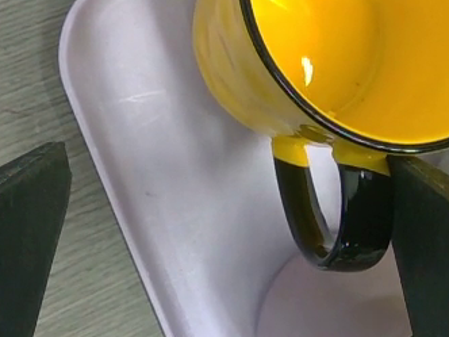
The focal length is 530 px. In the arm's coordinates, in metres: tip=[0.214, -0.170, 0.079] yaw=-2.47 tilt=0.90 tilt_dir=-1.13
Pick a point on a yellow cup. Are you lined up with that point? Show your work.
Yellow cup: pixel (371, 11)
Where the gripper would land if lowered vertically: (179, 136)
Error right in the image ≈ 0.061 m
Error up in the image ≈ 0.048 m
Image right, in the arm's axes = (cos(yaw), sin(yaw)) = (cos(-2.47), sin(-2.47)) = (-0.783, -0.622)
Image up, in the arm's axes = (-sin(yaw), cos(yaw)) = (0.622, -0.783)
Move = error right * image right + error up * image up = 0.061 * (-0.783, -0.622) + 0.048 * (0.622, -0.783) = (-0.018, -0.076) m
New position = tip + move = (0.214, -0.170) + (-0.018, -0.076) = (0.196, -0.246) m
Distance to move = sqrt((-0.018)^2 + (-0.076)^2) = 0.078 m
Lined up (within 0.02 m)? 0.078 >= 0.02, so no
